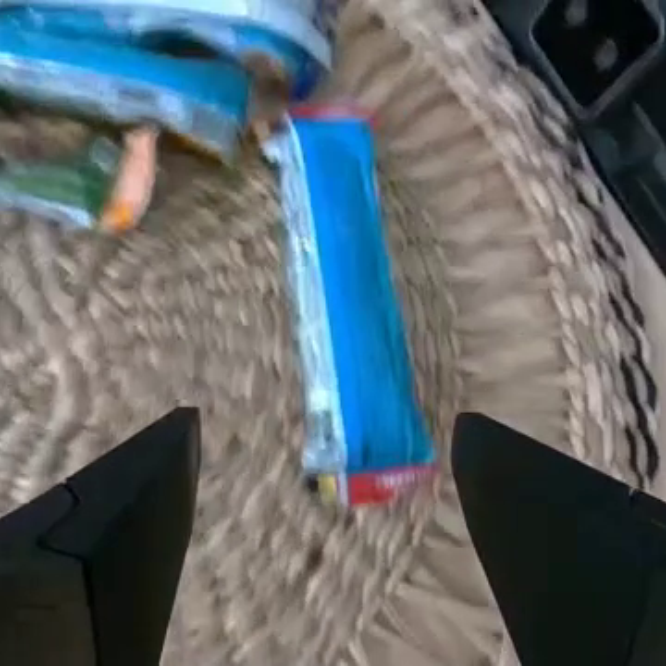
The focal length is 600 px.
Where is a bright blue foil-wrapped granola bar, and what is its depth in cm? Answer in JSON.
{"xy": [365, 424], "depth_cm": 17.1}
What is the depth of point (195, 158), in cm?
21.0
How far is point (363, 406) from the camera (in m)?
0.172
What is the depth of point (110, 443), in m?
0.184
